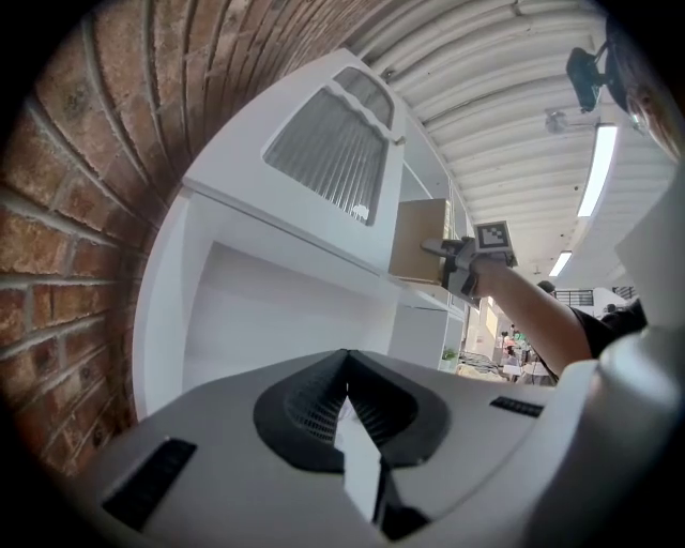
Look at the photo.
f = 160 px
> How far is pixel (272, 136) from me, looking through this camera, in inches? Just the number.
6.1
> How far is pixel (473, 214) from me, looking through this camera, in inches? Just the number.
81.1
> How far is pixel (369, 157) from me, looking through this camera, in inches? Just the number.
10.4
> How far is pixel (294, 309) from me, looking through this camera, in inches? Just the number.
18.8
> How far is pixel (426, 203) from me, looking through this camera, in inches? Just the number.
15.2
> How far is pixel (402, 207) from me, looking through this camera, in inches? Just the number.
16.7
